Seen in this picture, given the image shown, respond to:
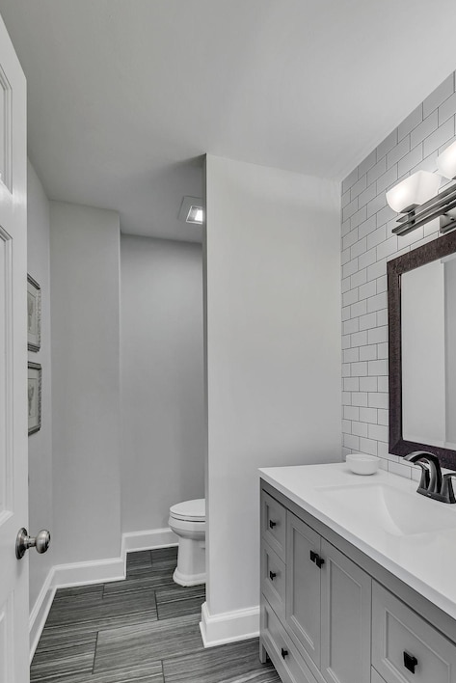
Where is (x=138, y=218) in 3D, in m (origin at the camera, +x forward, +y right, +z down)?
(3.06, -0.63, -0.86)

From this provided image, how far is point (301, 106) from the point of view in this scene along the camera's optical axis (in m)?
1.83

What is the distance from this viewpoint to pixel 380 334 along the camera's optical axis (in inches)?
77.5

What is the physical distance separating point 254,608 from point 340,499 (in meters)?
1.00

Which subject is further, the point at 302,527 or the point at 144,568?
the point at 144,568

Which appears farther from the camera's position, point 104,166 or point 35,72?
point 104,166

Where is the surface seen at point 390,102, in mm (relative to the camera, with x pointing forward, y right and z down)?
(1788, 694, -1000)

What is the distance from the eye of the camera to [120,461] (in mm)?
2986

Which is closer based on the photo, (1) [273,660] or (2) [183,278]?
(1) [273,660]

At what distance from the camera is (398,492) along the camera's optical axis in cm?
151

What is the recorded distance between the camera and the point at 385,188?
2000mm

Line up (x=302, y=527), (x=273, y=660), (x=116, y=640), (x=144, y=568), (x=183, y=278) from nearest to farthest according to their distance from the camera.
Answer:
1. (x=302, y=527)
2. (x=273, y=660)
3. (x=116, y=640)
4. (x=144, y=568)
5. (x=183, y=278)

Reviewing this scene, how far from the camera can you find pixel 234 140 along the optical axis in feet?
6.82

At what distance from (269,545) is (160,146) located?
198cm

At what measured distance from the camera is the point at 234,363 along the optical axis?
213 centimetres

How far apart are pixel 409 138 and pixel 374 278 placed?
612 millimetres

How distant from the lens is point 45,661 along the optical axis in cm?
191

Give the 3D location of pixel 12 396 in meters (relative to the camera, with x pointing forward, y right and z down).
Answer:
(1.02, -0.52, 0.14)

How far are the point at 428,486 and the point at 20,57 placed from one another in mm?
2139

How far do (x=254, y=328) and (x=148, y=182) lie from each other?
1.11 m

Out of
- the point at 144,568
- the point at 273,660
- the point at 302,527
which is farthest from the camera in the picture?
the point at 144,568

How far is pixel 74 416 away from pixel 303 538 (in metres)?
1.85

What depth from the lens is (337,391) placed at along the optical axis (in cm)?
230
